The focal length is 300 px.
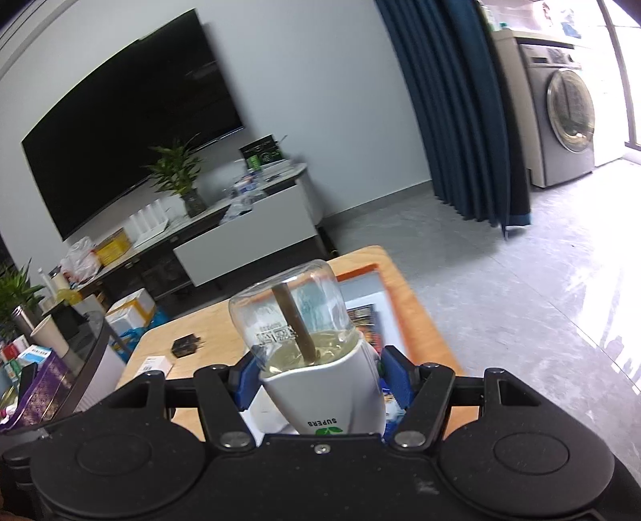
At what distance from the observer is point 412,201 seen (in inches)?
65.47

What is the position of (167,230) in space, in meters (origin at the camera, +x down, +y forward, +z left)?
(-0.257, 1.361, 0.783)

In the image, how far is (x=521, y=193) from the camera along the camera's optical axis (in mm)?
921

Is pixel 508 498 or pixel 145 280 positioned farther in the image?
pixel 145 280

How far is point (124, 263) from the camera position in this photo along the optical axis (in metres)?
1.26

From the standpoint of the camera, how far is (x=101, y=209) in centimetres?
135.8

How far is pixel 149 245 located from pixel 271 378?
1.45m

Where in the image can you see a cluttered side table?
(48, 361)

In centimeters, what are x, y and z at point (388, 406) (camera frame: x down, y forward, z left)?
(10.9, 23.9, -5.7)

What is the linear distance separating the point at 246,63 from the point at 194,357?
4.729 ft

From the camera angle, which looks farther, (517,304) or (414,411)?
(517,304)

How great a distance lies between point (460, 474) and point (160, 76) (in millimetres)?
1710

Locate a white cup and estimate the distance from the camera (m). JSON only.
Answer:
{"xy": [321, 401], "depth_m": 0.105}

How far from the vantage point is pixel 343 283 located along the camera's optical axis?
42.6 centimetres

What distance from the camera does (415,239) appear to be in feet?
4.25

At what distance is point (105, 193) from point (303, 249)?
3.953 ft

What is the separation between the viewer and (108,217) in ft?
4.69

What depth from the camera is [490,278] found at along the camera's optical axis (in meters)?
0.90

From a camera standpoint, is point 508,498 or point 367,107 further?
point 367,107
